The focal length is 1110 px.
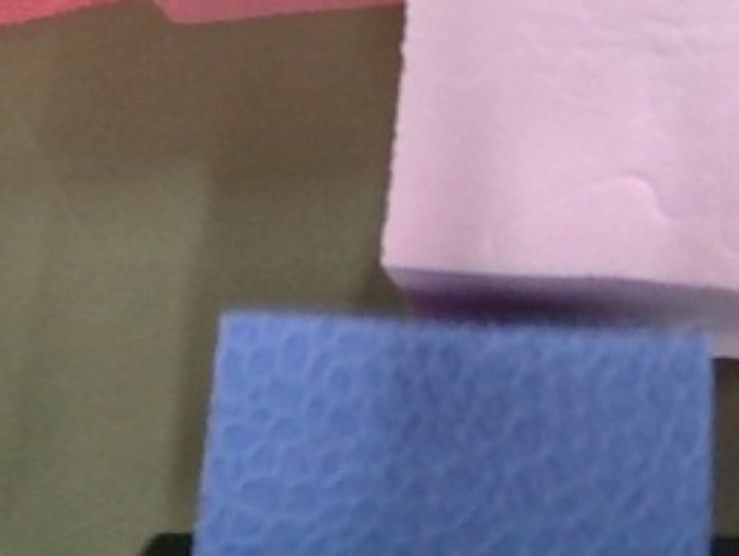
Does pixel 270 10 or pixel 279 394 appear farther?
pixel 270 10

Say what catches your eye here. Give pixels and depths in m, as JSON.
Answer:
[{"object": "pink block", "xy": [628, 104], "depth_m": 0.137}]

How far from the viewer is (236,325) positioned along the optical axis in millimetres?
140

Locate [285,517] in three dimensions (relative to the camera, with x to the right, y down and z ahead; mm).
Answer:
(-9, 28, 135)

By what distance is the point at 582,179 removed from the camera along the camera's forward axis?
13.6cm

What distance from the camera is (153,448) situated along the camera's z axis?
0.663ft

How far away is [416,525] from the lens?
13.2 cm

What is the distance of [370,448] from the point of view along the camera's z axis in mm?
135

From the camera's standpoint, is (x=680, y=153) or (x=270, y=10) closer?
(x=680, y=153)

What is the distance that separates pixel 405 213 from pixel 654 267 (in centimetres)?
3.2

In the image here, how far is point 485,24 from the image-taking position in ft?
0.47

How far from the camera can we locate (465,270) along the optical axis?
0.450 ft

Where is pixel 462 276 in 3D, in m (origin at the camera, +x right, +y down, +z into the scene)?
(0.012, 0.000, 0.139)

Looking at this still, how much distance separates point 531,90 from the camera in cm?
14.0

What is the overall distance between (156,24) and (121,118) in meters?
0.02

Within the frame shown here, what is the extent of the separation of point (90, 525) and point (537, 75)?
0.12 meters
